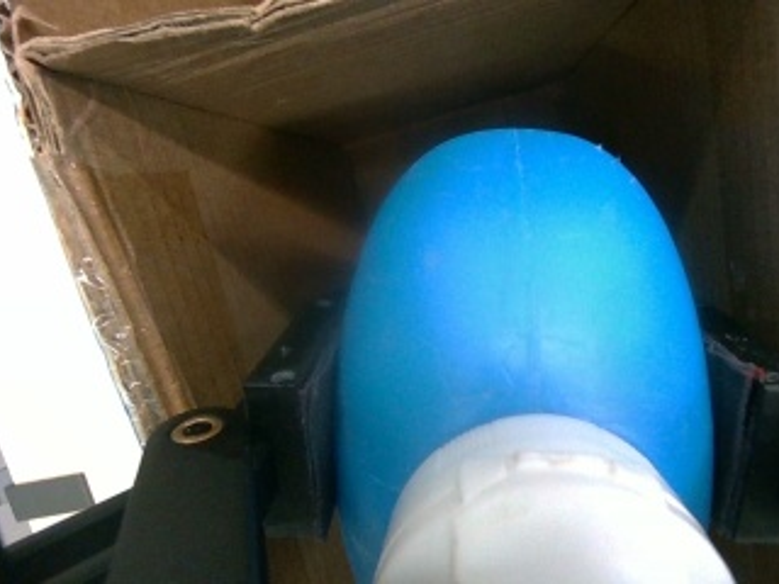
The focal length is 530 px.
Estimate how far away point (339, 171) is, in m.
0.197
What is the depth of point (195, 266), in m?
0.091
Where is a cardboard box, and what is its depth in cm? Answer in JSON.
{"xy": [232, 120], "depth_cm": 11.5}
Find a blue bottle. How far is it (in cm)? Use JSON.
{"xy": [522, 315], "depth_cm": 7.1}
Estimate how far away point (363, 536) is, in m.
0.076
